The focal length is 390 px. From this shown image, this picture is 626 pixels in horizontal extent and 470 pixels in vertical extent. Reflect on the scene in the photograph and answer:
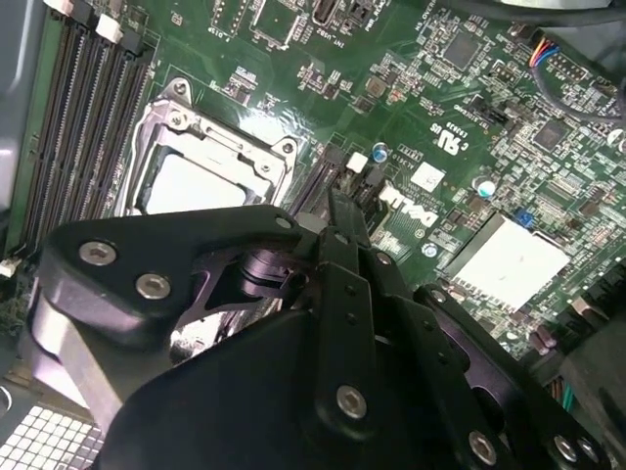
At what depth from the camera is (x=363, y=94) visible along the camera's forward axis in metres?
0.175

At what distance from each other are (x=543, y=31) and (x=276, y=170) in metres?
0.128

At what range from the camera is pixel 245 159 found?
18.7 centimetres

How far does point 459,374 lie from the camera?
8.5 centimetres

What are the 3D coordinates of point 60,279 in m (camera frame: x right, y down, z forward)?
(-0.044, 0.008, 0.067)

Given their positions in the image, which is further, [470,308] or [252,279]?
[470,308]

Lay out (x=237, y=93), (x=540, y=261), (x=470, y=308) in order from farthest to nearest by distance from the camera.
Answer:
(x=470, y=308)
(x=540, y=261)
(x=237, y=93)

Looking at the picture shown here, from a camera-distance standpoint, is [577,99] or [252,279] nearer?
[252,279]

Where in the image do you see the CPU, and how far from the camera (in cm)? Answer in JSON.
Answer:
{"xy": [186, 181], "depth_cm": 19.2}

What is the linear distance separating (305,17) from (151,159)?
9.8 cm

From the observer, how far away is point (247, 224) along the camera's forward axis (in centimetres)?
10.9

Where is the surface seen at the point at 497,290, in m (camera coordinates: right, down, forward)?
(0.101, 0.032, 0.210)

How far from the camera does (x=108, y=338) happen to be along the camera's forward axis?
0.069m

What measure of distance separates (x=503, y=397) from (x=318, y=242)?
6.7 cm

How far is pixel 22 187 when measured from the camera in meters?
0.206

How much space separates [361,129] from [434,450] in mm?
143

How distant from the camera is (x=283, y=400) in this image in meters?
0.067

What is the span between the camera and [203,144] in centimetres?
18.4
